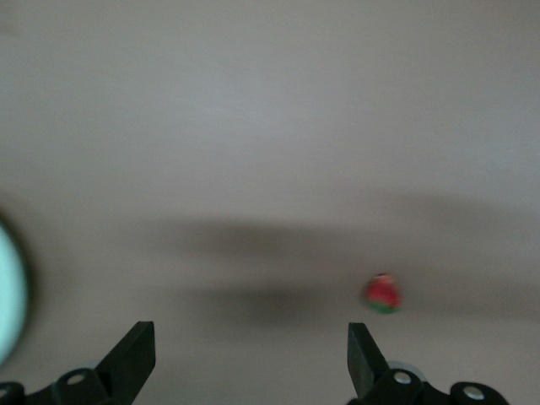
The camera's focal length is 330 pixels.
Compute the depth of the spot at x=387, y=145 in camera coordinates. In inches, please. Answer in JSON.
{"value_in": 12.3}
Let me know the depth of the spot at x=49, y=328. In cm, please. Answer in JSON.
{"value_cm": 30.7}
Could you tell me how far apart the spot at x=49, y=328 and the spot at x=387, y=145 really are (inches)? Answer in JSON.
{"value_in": 14.4}
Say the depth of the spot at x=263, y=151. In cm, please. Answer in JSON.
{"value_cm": 30.4}
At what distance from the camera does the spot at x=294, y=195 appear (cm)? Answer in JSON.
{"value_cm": 31.0}
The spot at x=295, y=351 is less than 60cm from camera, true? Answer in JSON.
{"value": true}
